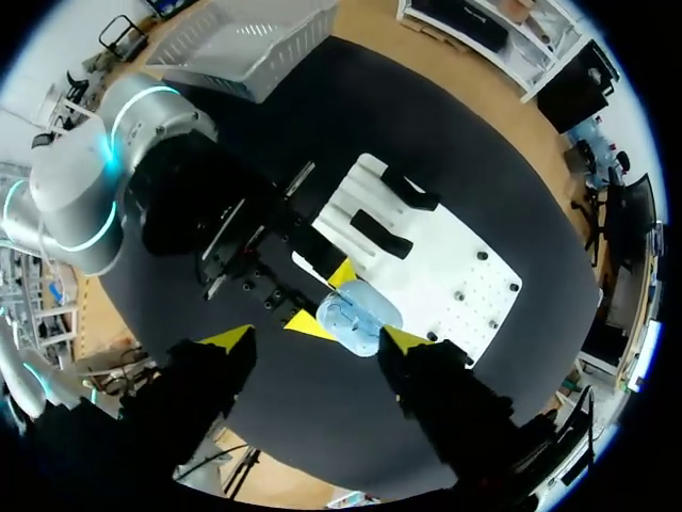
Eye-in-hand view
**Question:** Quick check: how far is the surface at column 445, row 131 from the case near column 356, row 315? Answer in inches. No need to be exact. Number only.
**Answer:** 11

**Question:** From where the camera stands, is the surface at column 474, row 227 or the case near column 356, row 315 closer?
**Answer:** case near column 356, row 315

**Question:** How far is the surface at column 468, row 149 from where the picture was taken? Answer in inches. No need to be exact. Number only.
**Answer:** 10

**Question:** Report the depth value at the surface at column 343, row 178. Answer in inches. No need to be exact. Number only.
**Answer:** 10

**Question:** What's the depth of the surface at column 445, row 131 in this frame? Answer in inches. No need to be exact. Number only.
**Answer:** 10

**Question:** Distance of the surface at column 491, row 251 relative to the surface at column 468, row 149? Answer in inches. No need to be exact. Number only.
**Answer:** 6

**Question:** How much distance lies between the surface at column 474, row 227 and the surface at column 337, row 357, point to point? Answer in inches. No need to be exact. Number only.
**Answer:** 10

